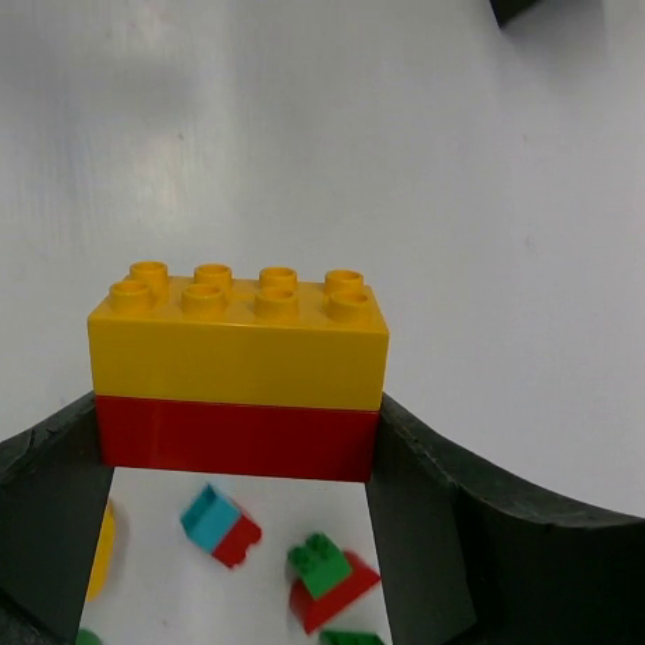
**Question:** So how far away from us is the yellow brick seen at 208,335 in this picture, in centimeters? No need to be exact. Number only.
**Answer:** 12

